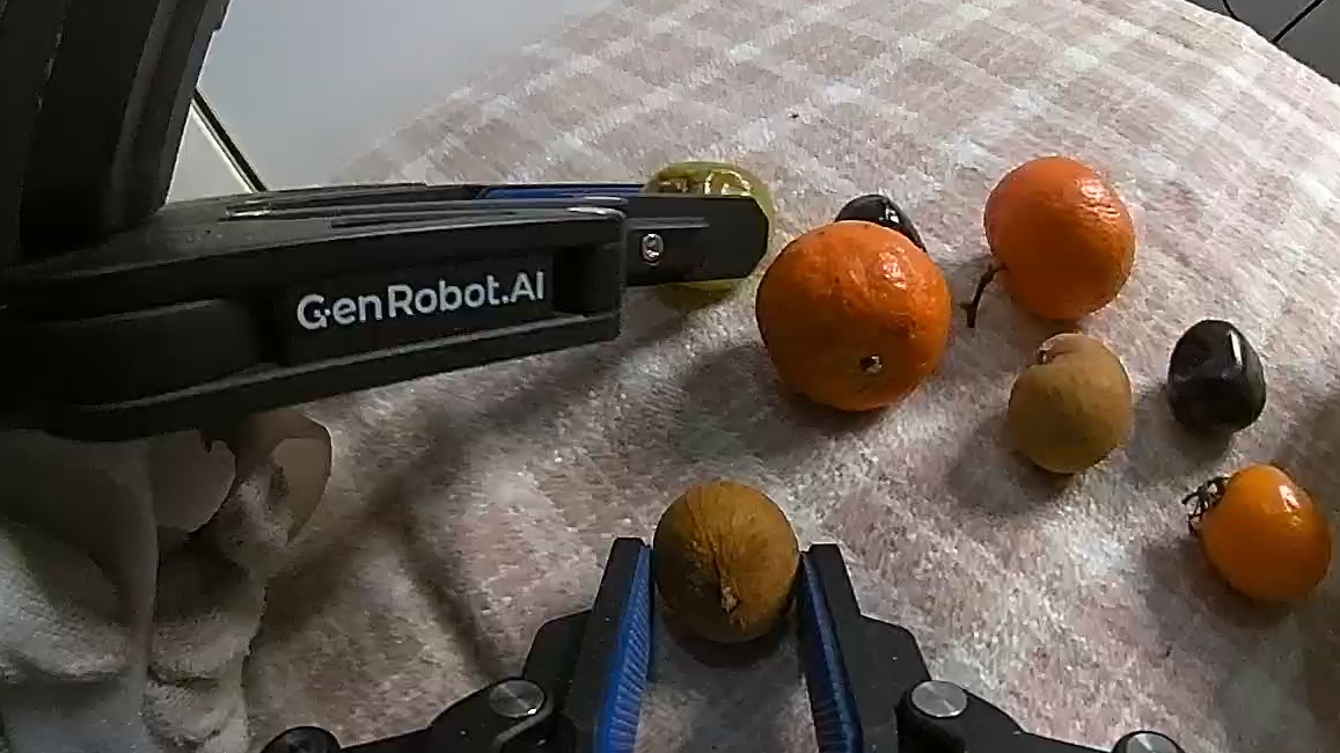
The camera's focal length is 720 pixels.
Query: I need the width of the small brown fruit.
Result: roughly 2.4 cm
